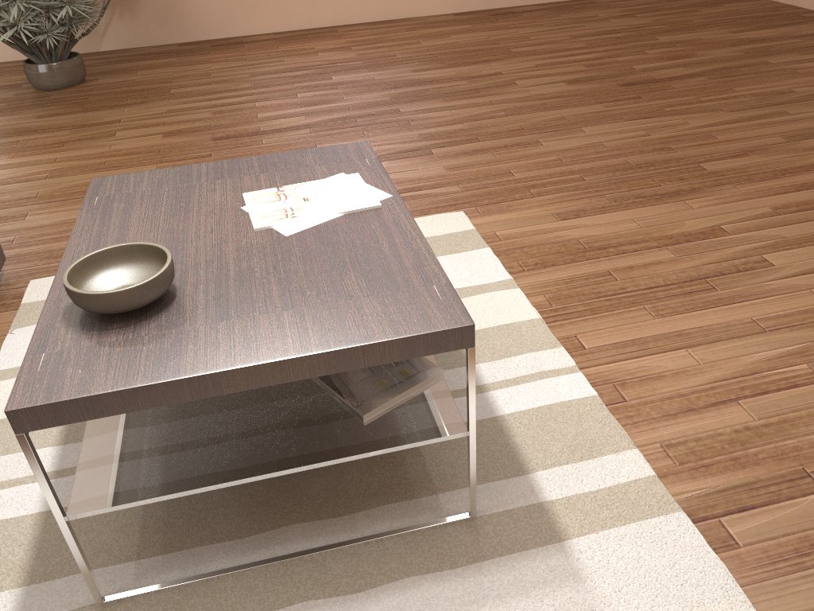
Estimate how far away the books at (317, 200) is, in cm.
189.5
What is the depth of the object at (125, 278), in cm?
149.6
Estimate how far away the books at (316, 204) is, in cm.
189.6
